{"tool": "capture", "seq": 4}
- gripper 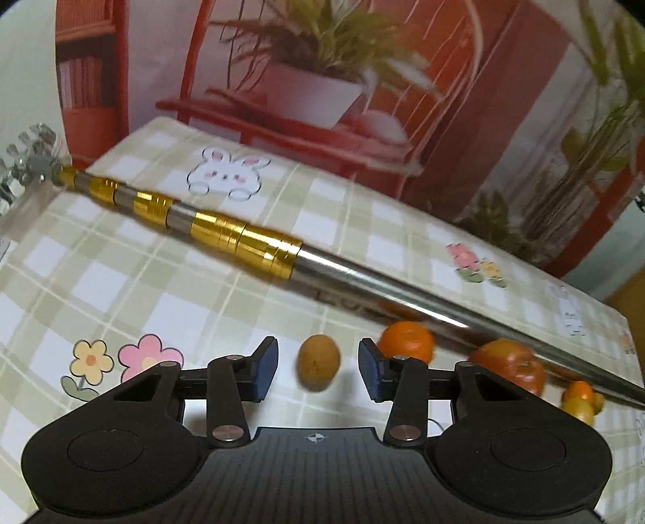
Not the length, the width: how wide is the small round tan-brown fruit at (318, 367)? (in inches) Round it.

1

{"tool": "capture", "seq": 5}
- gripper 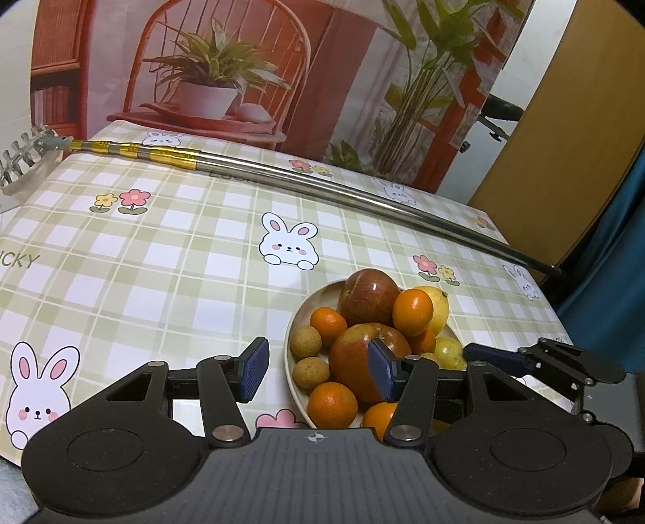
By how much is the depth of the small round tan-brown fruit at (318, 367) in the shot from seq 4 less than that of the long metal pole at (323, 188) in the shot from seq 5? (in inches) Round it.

11

